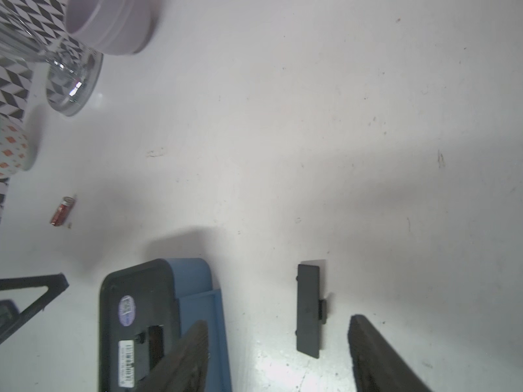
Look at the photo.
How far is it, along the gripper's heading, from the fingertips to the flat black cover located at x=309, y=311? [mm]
39
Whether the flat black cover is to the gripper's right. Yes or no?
Yes.
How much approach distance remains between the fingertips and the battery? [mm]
211
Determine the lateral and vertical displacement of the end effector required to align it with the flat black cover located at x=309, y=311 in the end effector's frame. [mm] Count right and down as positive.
(35, 40)
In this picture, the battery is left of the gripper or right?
left
